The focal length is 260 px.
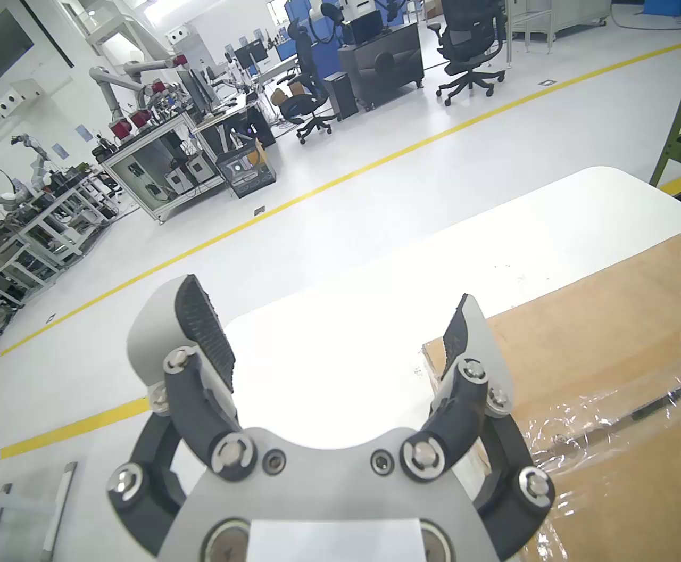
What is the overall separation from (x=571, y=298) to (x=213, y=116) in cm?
321.3

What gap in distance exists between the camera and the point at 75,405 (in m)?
1.518

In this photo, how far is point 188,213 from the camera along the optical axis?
9.798ft

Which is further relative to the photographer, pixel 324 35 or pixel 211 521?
pixel 324 35

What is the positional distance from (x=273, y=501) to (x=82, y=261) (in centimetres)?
473.1

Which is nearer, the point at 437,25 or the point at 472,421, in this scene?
the point at 472,421

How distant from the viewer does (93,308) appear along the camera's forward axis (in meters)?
2.264

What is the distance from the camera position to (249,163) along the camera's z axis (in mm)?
2587

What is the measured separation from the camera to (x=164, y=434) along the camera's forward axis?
7.2 cm

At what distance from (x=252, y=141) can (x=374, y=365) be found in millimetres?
2711

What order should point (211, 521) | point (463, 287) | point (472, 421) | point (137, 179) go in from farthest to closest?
point (137, 179)
point (463, 287)
point (472, 421)
point (211, 521)

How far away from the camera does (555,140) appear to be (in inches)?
63.35

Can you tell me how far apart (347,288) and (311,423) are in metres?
0.278

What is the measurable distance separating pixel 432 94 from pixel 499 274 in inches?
129.36

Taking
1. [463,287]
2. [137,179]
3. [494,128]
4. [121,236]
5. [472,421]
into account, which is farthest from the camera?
[121,236]

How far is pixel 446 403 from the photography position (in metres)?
0.076

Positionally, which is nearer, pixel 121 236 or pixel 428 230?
pixel 428 230

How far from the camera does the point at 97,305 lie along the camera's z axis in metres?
2.289

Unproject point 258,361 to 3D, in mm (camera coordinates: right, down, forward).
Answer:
(-151, 158, 524)

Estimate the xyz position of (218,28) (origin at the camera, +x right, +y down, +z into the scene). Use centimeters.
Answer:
(-227.5, -516.6, 473.3)

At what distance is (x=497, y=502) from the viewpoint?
0.063 m

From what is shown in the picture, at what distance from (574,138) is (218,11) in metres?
6.649

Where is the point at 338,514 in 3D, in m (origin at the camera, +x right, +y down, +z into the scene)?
(0.001, 0.046, 0.048)
